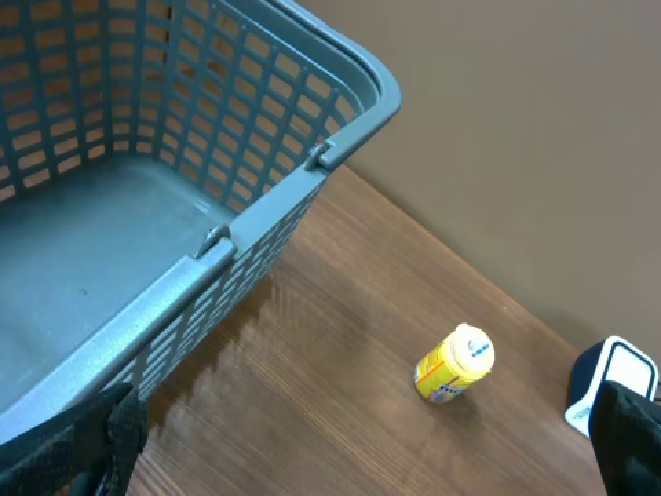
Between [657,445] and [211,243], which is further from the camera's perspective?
[211,243]

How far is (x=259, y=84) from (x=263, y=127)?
52 mm

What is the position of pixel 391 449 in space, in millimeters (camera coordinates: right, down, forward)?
(65, 215, 469)

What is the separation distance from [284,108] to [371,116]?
15.0 centimetres

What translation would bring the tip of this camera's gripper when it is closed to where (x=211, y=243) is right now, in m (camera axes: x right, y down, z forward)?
(-0.060, -0.036, 0.108)

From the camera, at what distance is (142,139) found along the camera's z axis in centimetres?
54.3

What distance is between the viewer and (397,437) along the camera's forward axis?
0.479 meters

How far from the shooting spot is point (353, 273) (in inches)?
23.97

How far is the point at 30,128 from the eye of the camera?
433 millimetres

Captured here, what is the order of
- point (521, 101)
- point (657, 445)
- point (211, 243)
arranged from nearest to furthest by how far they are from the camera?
point (657, 445), point (211, 243), point (521, 101)

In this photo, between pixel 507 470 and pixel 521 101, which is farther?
pixel 521 101

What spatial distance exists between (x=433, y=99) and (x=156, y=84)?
0.366 m

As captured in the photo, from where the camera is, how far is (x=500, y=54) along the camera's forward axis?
1.826 feet

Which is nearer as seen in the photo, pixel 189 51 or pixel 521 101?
pixel 189 51

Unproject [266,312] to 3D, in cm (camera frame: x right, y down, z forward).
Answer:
(-7.3, 7.4, 52.3)

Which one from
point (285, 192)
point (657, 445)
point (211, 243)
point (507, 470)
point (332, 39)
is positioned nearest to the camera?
point (657, 445)

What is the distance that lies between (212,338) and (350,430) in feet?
0.571

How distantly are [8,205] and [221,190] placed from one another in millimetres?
204

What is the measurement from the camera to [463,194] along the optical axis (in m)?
0.679

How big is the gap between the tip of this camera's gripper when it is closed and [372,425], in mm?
417

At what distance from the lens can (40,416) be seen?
0.469ft

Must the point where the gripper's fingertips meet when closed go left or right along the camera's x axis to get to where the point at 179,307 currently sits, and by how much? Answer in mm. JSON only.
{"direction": "left", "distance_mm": 68}

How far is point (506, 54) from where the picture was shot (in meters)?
0.553

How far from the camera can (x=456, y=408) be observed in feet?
1.735

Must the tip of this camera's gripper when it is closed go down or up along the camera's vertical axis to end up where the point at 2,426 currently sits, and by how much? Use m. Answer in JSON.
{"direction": "down", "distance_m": 0.018}

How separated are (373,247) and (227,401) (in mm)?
307

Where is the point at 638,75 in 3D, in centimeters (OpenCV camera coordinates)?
(35.5, -20.0, 48.3)
